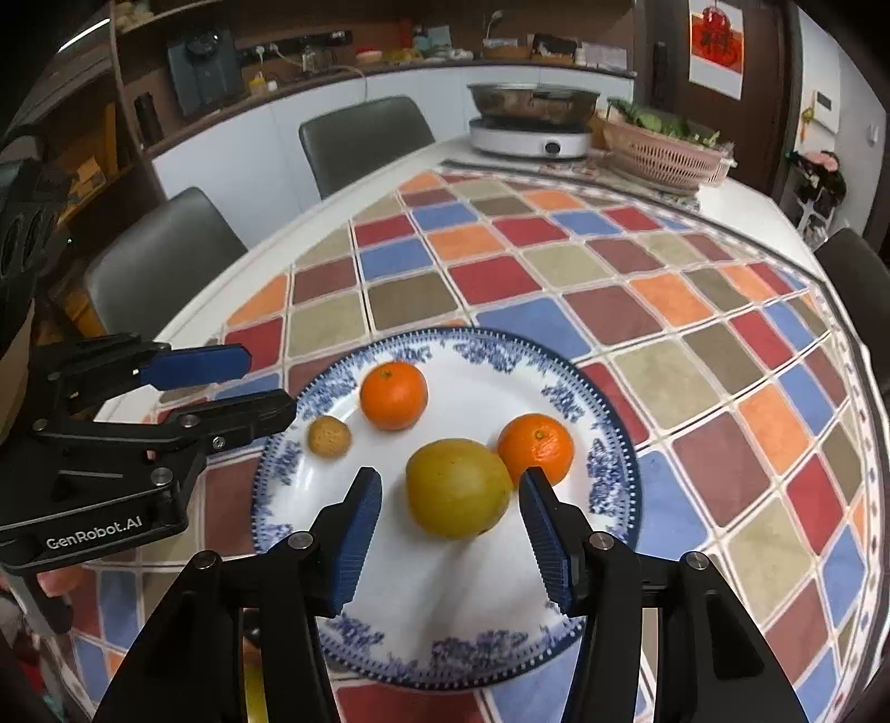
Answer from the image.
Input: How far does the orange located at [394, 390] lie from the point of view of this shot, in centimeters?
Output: 18.7
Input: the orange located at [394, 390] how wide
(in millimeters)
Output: 38
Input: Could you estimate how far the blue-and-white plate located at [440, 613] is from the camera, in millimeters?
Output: 136
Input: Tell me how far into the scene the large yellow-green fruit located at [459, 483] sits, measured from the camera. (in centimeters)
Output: 13.6
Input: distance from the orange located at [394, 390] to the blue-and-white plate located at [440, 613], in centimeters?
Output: 12.0
